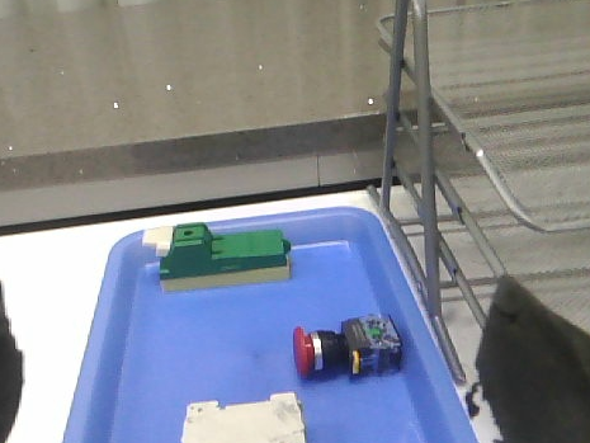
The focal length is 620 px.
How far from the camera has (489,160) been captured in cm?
37.6

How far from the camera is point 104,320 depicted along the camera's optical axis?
1.674 ft

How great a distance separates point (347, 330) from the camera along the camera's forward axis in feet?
1.563

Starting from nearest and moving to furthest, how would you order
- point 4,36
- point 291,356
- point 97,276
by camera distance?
point 291,356
point 97,276
point 4,36

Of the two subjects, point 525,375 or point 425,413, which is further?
point 425,413

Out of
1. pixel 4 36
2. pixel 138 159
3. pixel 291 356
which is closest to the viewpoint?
pixel 291 356

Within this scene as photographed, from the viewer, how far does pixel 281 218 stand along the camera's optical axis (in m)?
0.617

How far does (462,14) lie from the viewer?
627 millimetres

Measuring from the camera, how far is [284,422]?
405 millimetres

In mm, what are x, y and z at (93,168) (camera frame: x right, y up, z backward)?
(-215, 57, -650)

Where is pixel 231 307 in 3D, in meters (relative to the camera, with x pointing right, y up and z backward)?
(-0.056, -0.076, -0.551)

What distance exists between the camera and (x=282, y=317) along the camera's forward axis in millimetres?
538

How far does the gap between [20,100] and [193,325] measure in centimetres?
41.3

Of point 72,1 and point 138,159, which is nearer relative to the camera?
point 138,159

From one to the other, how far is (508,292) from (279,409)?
1.125ft

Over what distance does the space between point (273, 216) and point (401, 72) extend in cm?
18.6

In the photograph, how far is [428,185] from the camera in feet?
1.521

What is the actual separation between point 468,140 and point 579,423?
1.072 ft

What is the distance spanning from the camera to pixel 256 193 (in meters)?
0.699

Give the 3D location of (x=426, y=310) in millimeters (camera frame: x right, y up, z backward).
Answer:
(107, -72, -520)

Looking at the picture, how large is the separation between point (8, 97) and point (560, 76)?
0.635 metres

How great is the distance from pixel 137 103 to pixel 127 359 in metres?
0.340

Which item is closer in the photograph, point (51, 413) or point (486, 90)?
point (51, 413)
